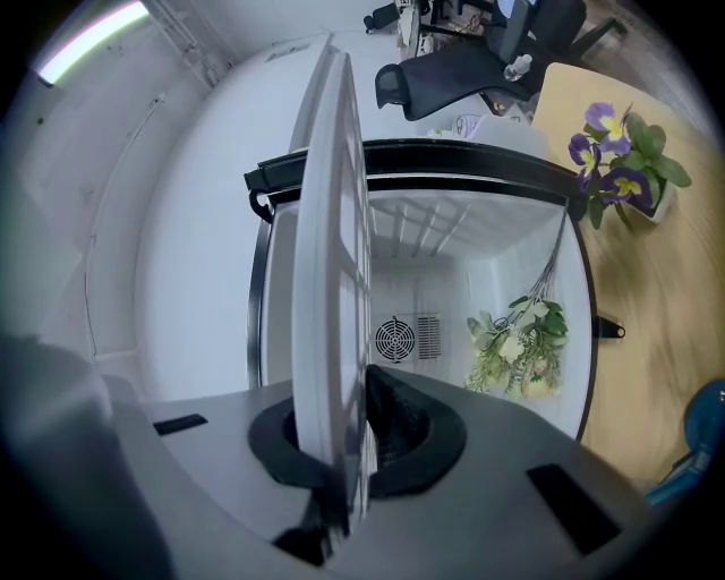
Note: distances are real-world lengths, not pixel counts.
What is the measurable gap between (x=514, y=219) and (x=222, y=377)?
3.781 feet

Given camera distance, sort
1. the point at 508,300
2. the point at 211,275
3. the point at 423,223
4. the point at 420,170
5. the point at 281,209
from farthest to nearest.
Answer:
the point at 211,275 > the point at 508,300 > the point at 423,223 > the point at 281,209 > the point at 420,170

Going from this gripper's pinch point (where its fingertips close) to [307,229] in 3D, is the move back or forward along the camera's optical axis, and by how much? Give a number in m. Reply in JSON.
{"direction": "back", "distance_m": 0.053}

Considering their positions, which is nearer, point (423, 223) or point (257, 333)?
point (257, 333)

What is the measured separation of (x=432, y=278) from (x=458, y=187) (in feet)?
0.721

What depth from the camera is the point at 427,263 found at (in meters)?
0.371

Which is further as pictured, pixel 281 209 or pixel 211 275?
pixel 211 275

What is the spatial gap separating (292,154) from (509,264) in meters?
0.437

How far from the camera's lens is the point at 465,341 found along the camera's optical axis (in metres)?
0.338

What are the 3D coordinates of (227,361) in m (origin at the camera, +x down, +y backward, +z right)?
(0.357, -0.647, -0.643)

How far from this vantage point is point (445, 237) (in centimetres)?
27.3

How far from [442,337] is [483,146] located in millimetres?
338

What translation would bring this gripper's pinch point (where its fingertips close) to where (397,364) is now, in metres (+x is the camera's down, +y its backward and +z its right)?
(0.108, -0.227, 0.077)

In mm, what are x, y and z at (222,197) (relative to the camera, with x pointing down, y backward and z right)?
(-500, -740, -790)

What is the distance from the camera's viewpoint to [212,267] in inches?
27.55

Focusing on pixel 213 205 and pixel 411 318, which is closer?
pixel 411 318

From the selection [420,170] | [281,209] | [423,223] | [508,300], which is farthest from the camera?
[508,300]

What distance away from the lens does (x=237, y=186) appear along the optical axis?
0.737 meters

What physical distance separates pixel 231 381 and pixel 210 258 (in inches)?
24.38

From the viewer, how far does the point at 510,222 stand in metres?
0.210

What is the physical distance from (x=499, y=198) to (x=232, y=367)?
1037mm

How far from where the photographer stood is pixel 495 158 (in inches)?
5.27

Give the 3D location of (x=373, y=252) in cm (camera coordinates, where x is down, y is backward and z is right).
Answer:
(-6.9, -33.8, 2.0)

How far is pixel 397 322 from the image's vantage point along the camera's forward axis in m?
0.350

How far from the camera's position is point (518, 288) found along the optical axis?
28.1 cm

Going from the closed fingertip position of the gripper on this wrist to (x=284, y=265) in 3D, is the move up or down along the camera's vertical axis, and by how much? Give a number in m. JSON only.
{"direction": "up", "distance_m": 0.079}

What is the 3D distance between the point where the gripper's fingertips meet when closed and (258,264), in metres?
0.165
